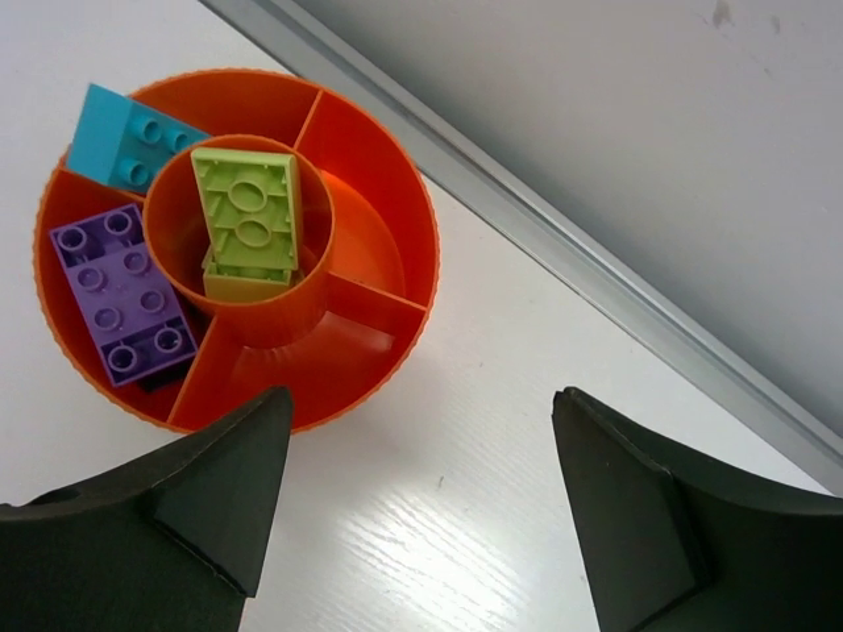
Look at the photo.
If the robot kept only the right half of the image, would the lime green brick at [246, 217] still be visible? Answer: no
On the horizontal interval spanning the centers of the purple brick at [119, 292] and the lime green brick at [246, 217], which end, right or left, is the purple brick at [119, 292] at? Answer: left
